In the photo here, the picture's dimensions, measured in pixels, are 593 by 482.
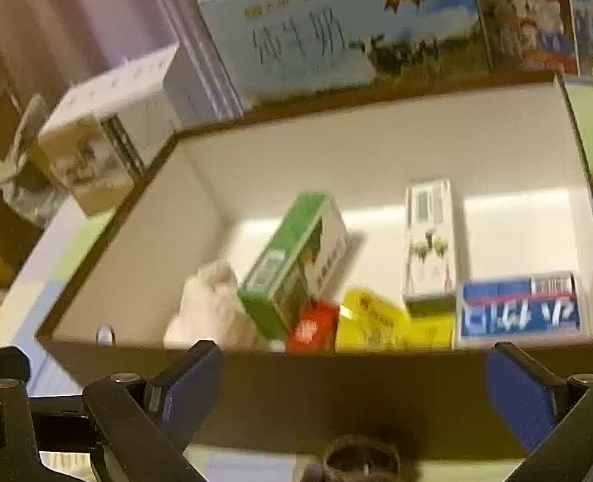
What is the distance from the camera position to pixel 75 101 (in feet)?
2.159

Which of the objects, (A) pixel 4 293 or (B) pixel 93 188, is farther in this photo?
(A) pixel 4 293

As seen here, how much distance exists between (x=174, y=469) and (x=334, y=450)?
23.4 centimetres

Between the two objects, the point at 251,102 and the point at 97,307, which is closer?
the point at 97,307

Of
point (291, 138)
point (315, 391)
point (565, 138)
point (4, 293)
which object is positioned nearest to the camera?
point (315, 391)

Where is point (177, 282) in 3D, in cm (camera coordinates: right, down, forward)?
(-10.8, 3.7, 49.0)

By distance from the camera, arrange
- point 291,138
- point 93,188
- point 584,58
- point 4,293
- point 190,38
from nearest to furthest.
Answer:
point 291,138 → point 584,58 → point 93,188 → point 4,293 → point 190,38

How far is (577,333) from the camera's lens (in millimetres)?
295

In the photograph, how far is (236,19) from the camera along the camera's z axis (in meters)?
0.529

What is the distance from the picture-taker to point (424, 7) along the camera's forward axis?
0.508 m

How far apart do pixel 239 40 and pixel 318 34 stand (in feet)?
0.269

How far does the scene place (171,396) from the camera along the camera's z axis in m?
0.101

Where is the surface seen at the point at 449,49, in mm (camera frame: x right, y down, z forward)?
(158, -200, 536)

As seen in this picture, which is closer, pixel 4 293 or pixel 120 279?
pixel 120 279

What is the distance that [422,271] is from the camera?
386mm

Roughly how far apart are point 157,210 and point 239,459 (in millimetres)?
223

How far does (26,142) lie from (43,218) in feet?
0.618

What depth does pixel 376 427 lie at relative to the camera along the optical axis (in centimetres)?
28.6

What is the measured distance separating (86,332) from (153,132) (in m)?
0.305

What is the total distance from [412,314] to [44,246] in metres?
0.516

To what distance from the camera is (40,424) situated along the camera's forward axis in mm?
85

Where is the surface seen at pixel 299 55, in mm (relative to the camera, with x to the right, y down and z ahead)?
(0, -193, 553)

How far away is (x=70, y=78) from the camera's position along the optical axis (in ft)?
5.506
